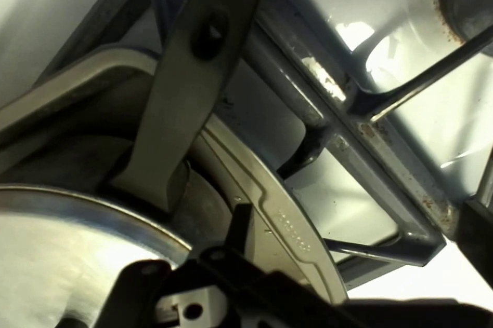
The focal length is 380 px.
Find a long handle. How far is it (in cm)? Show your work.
Position in the image: (209, 31)
Edge pixels: (156, 72), (219, 97)
Apparent size = sqrt((219 - 156)^2 + (97 - 72)^2) = 68 px
True size ≈ 2.2 cm
Depth = focal length * true size / apparent size = 380 * 2.2 / 68 = 12.3 cm
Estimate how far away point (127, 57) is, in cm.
13.6
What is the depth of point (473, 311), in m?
0.092
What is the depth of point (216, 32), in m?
0.116
